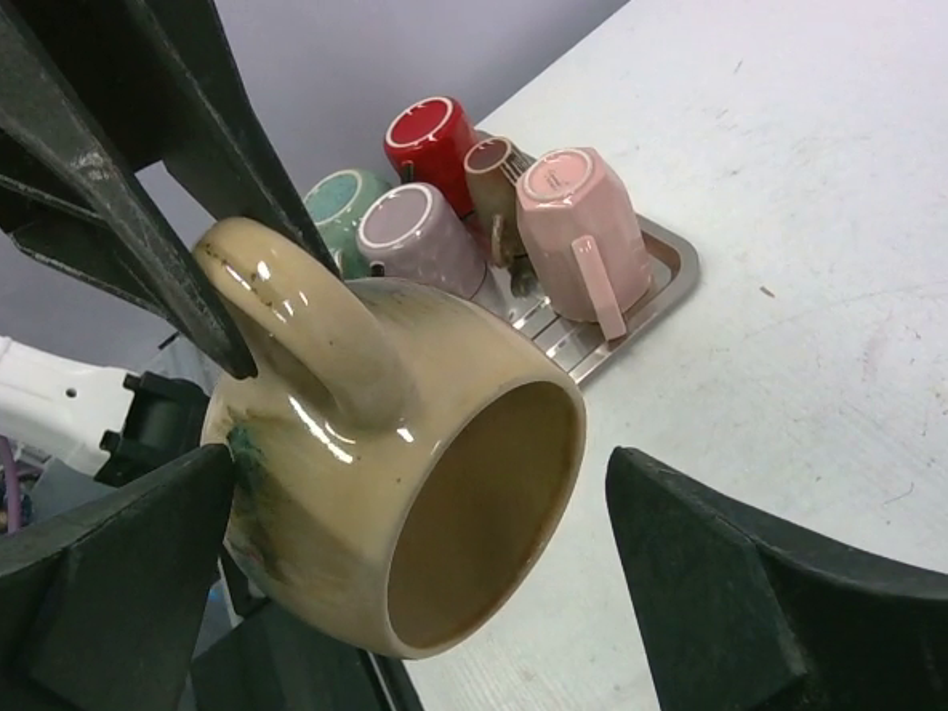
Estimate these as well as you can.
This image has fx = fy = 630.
From the camera's view, would pushing the lilac mug at (421, 239) on its left side make it slide toward the pink mug at (578, 224)? -> Yes
Which horizontal direction in the image must a gripper holding the lilac mug at (421, 239) go to deliver it to the pink mug at (578, 224), left or right? -> Right
